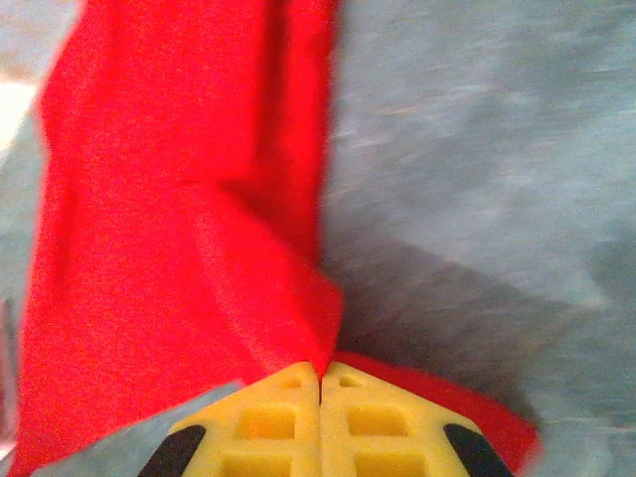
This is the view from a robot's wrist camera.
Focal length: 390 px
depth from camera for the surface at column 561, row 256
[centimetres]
14.7 centimetres.
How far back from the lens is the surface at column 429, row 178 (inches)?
7.1 inches.
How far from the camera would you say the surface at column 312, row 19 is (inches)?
8.6 inches.
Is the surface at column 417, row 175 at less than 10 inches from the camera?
Yep.
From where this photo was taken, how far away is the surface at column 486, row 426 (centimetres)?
14.3 centimetres.
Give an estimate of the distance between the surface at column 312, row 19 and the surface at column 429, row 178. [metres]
0.116 metres.
